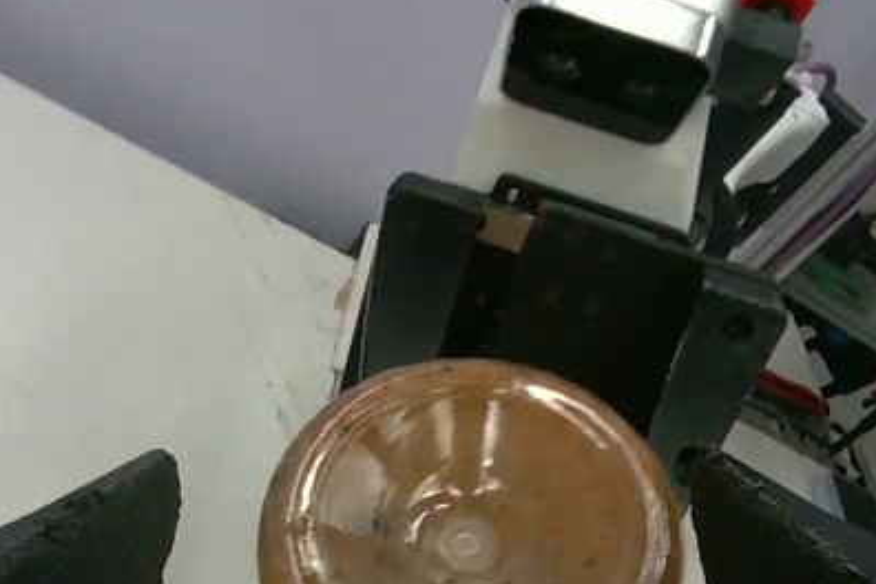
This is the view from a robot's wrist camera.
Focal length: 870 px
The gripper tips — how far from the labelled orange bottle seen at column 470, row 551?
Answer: Approximately 2.9 cm.
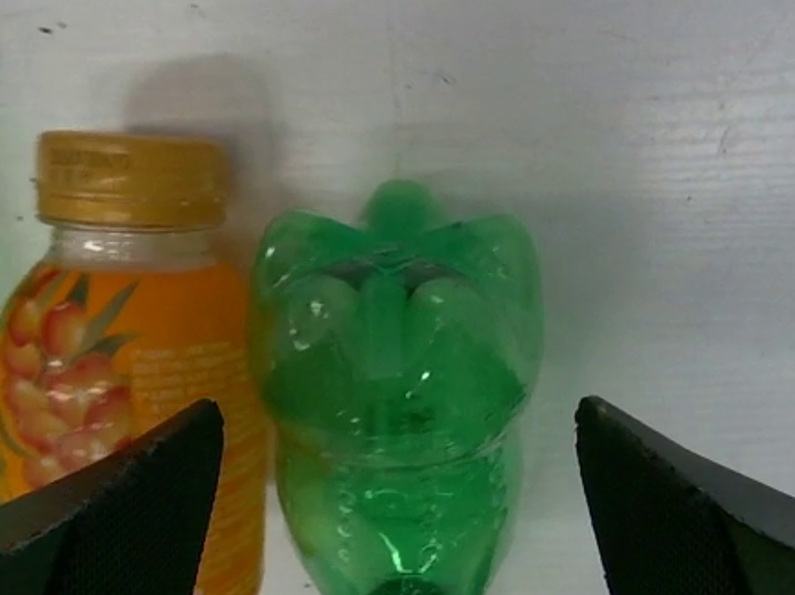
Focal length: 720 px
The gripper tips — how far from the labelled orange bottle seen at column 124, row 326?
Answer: Approximately 5.8 cm.
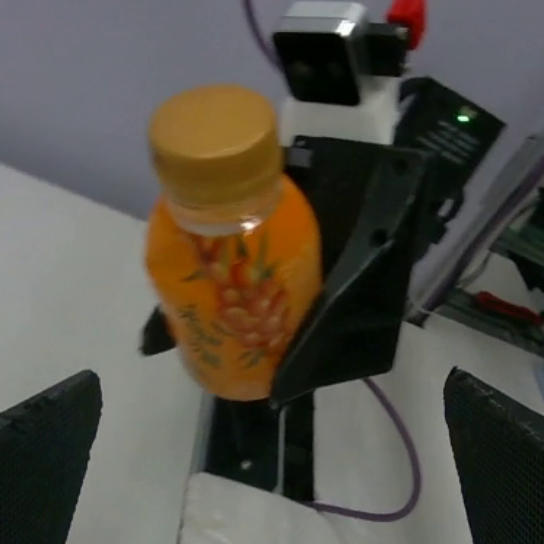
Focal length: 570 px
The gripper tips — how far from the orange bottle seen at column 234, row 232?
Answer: Approximately 5.7 cm.
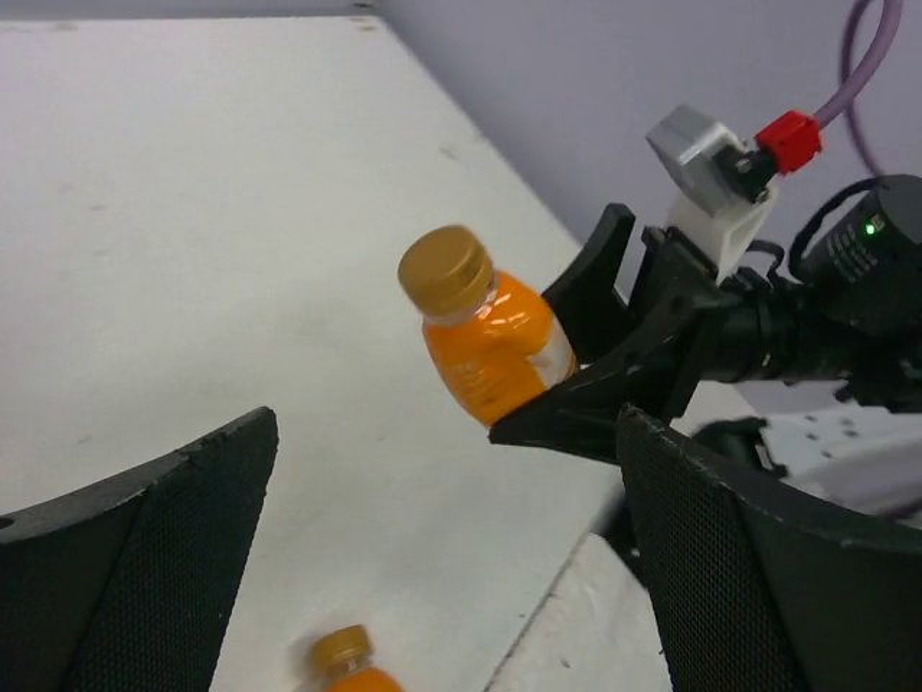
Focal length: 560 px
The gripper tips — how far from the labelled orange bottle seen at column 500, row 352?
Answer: Approximately 11.3 cm.
